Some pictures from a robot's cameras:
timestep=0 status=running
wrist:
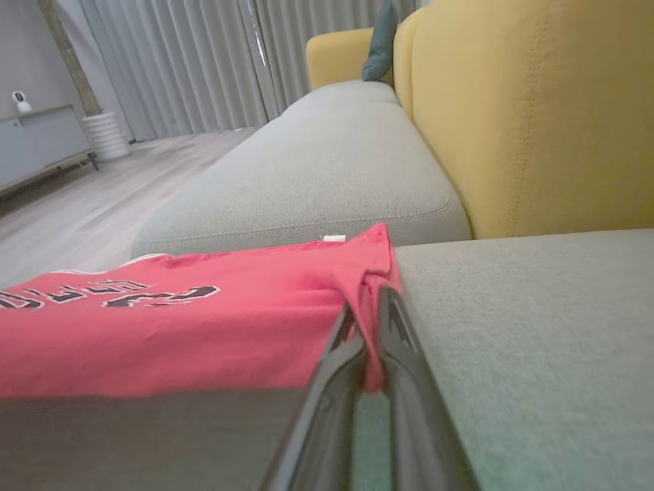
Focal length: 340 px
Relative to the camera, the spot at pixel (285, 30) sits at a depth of 10.9 feet.
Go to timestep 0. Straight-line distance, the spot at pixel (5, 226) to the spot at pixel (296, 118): 6.1 feet.
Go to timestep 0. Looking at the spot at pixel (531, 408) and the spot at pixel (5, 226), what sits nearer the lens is the spot at pixel (531, 408).
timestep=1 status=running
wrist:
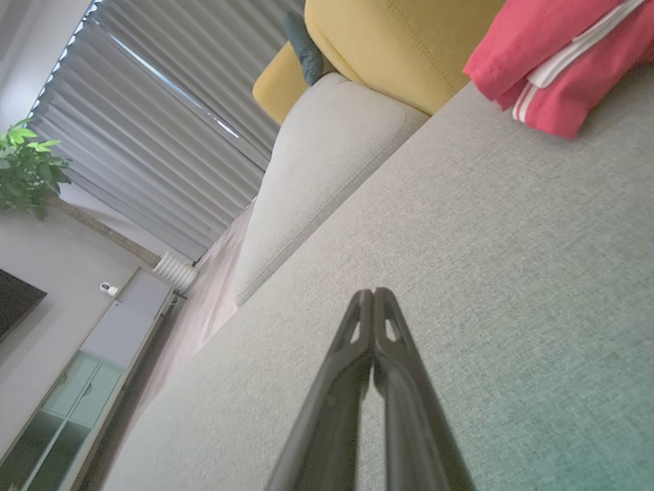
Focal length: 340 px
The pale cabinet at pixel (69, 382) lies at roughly 7.1 feet from the camera.
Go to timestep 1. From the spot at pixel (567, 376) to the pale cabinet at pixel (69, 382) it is 9.1 feet.
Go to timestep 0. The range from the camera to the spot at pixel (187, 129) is 12.7 feet.
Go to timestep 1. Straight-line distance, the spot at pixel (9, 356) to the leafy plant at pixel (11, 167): 5.3 feet.
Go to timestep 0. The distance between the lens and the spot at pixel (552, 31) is 1.1 feet.
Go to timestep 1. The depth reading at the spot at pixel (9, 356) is 7.3 feet.
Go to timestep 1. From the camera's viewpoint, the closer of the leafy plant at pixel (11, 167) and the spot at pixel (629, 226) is the spot at pixel (629, 226).
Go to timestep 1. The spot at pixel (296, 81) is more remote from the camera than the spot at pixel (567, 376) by 8.4 feet.
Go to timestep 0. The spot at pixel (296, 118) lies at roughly 4.1 feet from the camera.
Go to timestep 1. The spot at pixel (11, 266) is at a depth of 8.8 feet.
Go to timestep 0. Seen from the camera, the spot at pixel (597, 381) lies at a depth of 0.5 feet.
